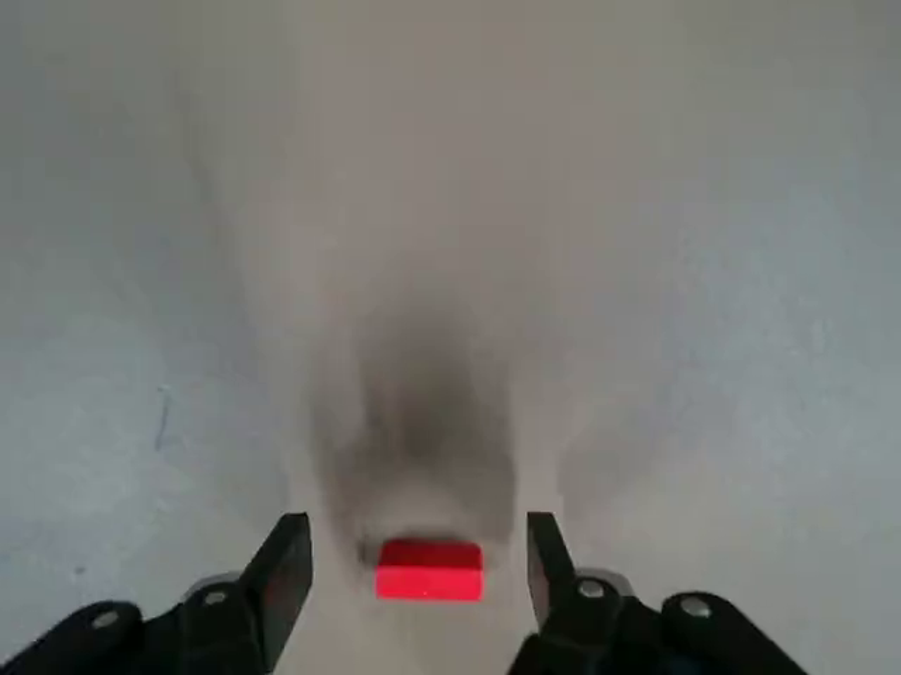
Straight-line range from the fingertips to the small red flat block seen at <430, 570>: 1.4 centimetres.
